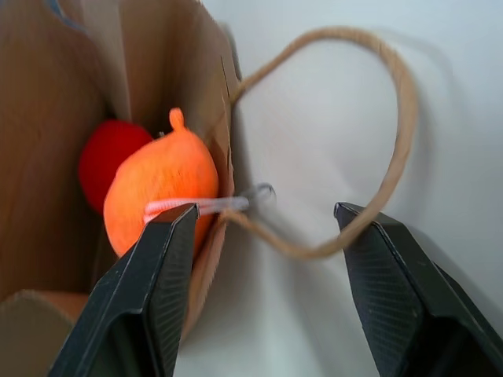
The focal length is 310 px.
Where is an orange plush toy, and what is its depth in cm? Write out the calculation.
Location: (174, 166)
Edges: (104, 209), (204, 146)
Size in pixels = sqrt((204 - 104)^2 + (209 - 146)^2) = 118 px
True size: about 5.3 cm
Depth = focal length * true size / size in pixels = 310 * 5.3 / 118 = 13.9 cm
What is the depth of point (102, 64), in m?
0.173
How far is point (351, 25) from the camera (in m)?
0.104
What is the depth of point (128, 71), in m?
0.170
